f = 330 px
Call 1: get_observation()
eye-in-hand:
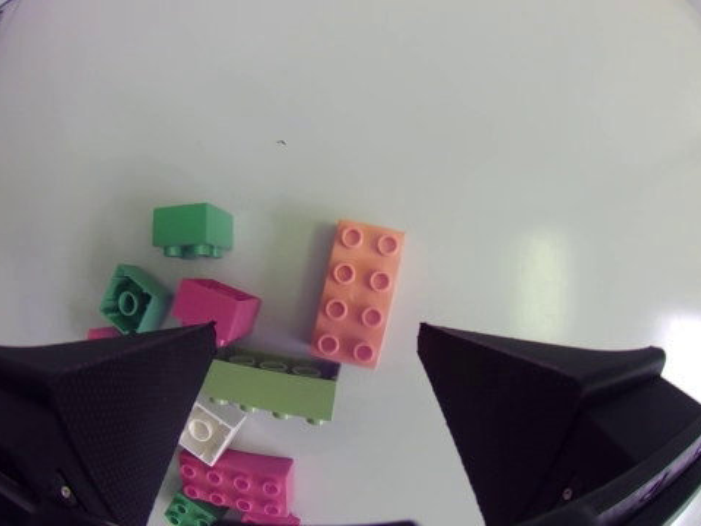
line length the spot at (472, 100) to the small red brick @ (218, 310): 7 in
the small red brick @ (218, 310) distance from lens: 5 in
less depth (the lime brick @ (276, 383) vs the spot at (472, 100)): The lime brick @ (276, 383)
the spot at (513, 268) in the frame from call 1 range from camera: 6 in
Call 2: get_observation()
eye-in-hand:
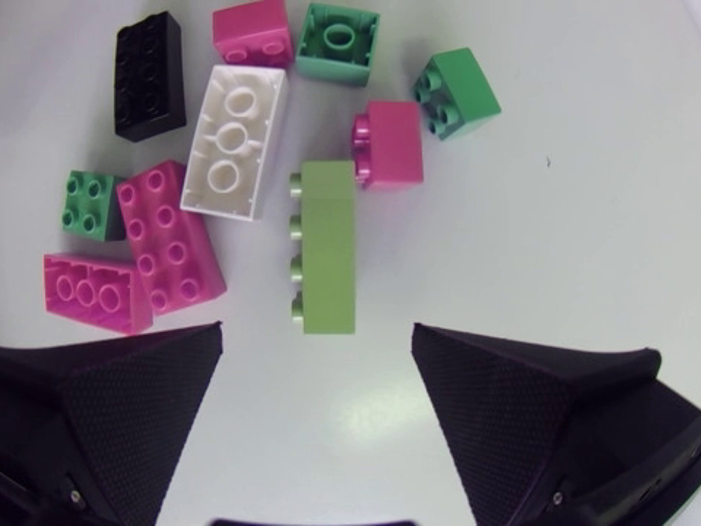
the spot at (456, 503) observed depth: 7 in
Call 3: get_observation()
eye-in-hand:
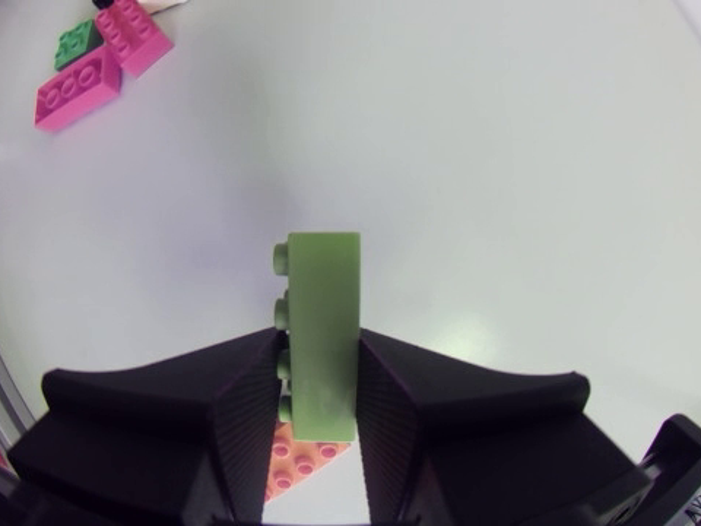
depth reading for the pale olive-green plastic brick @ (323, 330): 4 in
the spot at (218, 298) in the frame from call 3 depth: 6 in
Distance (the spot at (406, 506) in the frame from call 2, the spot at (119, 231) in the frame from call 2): 9 in
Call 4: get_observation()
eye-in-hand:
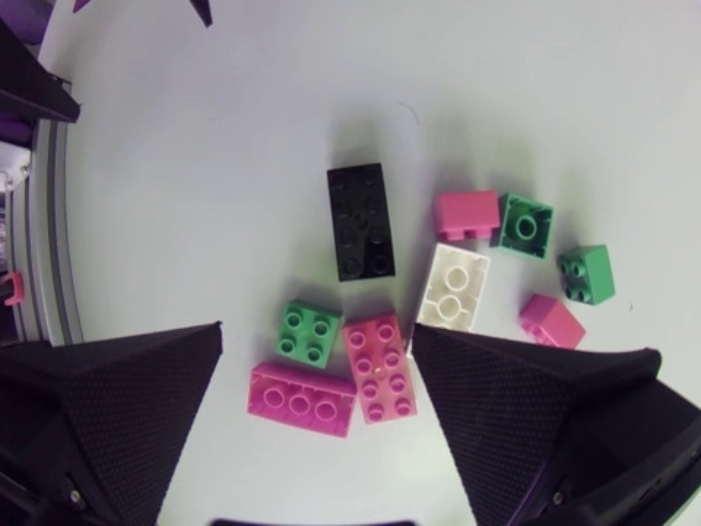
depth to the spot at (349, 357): 7 in
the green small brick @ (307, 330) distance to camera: 7 in
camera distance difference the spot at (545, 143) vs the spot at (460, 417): 4 in
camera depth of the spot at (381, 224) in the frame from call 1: 7 in
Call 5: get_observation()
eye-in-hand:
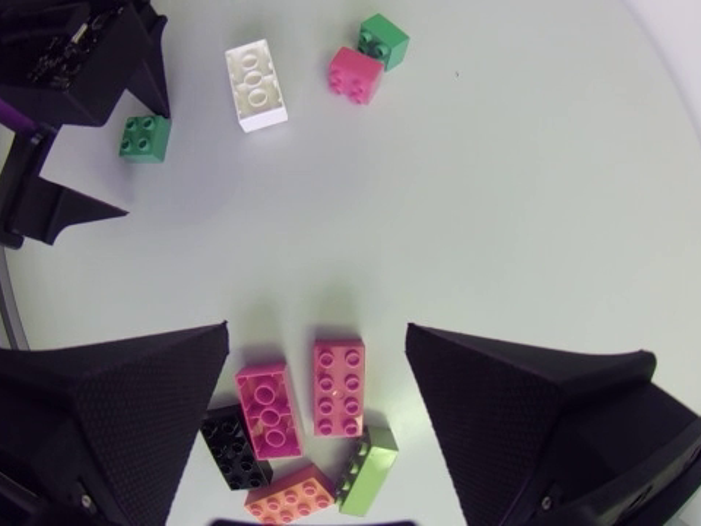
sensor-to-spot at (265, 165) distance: 8 in
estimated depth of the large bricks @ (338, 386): 8 in
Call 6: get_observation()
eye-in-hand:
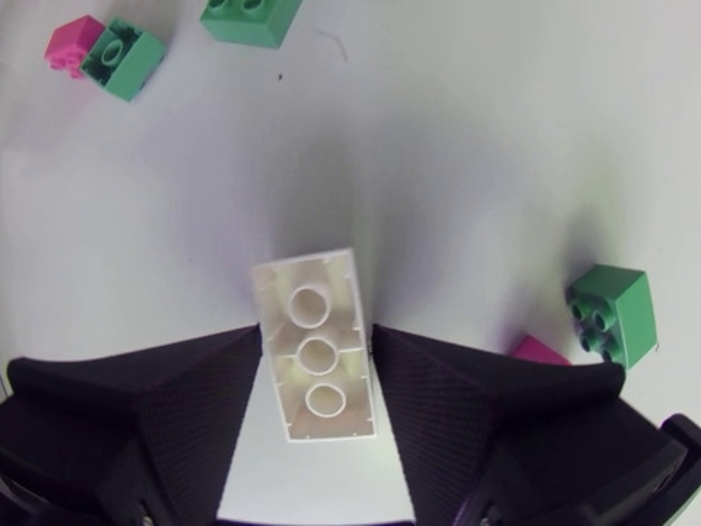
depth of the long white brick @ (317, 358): 5 in
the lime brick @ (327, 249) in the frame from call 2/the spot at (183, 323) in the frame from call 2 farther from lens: The spot at (183, 323) in the frame from call 2
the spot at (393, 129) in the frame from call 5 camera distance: 9 in
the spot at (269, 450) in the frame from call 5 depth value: 8 in
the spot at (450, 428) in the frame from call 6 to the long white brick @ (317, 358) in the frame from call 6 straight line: 3 in
